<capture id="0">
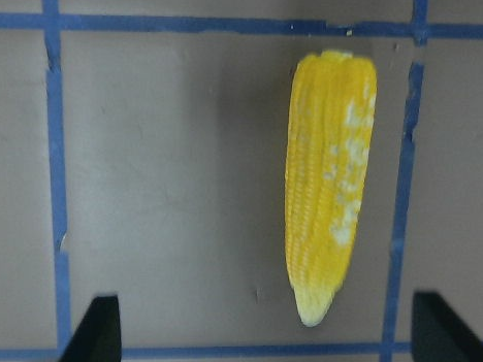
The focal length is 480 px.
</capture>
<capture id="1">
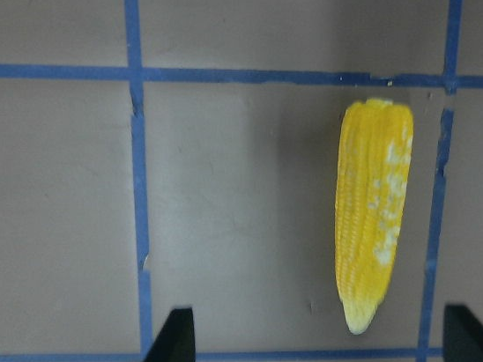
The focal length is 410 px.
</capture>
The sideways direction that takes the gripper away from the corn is left.
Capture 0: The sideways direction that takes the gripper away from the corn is left.
